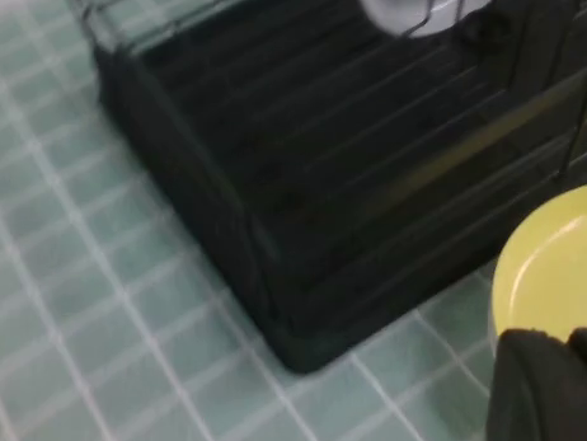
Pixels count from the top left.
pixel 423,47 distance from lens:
57.4 centimeters
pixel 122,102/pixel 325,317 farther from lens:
pixel 122,102
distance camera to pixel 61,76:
62.2 centimeters
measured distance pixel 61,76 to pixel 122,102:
12.1 centimeters
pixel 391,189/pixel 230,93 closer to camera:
pixel 391,189
